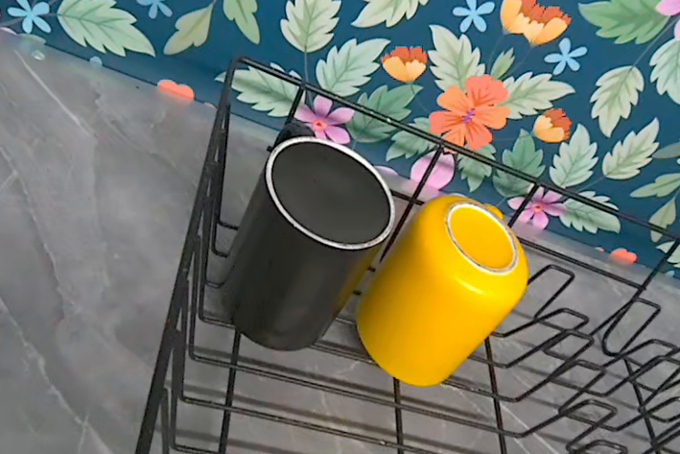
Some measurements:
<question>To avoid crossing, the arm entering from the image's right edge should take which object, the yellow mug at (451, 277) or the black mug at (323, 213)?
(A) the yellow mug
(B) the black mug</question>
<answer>(A) the yellow mug</answer>
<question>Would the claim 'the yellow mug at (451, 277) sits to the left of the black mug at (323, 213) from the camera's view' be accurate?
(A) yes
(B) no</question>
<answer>(B) no</answer>
